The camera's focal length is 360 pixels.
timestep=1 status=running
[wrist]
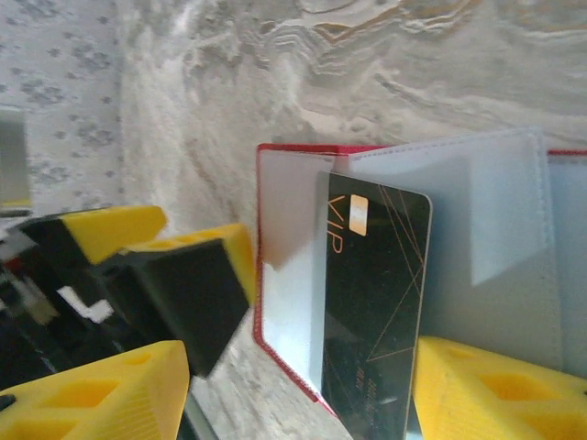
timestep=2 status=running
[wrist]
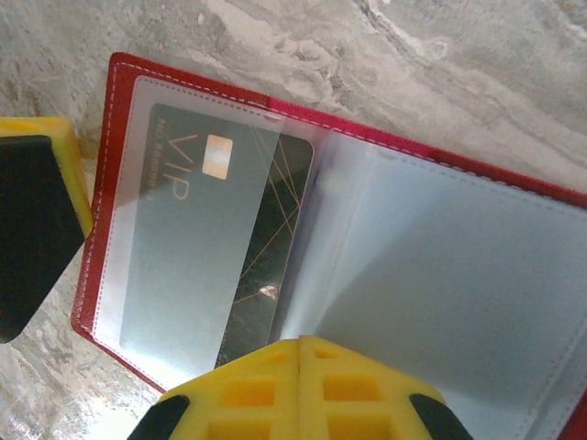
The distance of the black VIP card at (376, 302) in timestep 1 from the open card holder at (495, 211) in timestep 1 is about 4.1 cm.
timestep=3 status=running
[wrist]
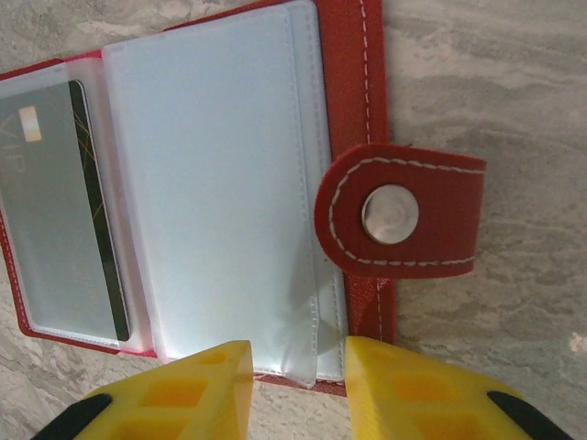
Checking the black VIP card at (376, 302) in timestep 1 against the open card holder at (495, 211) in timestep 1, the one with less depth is the open card holder.
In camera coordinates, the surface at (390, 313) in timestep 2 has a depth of 9.1 cm.
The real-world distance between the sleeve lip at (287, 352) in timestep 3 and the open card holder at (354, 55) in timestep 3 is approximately 8.1 cm.
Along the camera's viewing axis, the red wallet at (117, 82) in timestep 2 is 11.7 cm out.
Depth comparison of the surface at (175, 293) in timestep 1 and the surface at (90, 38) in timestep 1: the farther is the surface at (90, 38) in timestep 1.
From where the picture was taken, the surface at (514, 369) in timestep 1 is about 7.2 cm away.
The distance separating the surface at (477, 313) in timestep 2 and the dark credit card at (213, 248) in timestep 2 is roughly 7.4 cm.
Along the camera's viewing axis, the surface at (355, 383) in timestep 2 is 7.2 cm out.
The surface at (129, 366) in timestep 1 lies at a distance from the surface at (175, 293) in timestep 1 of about 5.7 cm.
